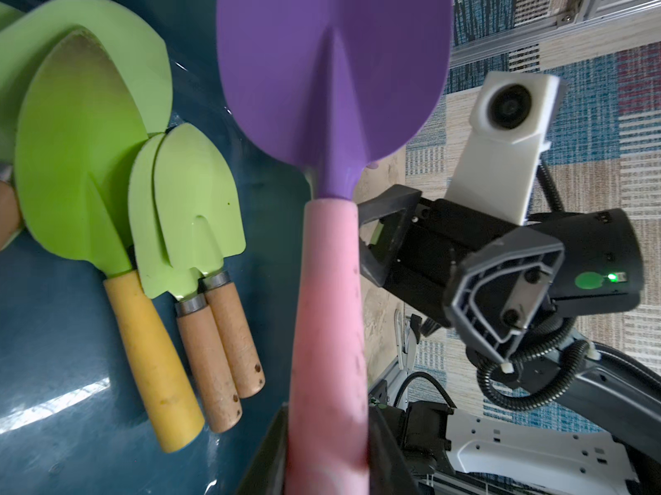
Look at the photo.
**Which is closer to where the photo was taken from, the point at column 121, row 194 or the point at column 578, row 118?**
point at column 121, row 194

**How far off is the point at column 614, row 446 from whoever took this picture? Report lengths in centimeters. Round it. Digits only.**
32

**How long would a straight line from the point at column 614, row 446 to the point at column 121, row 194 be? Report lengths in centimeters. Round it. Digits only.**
54

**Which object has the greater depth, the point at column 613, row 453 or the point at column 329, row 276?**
point at column 613, row 453

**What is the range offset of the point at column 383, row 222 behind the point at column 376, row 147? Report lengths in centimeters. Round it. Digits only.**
9

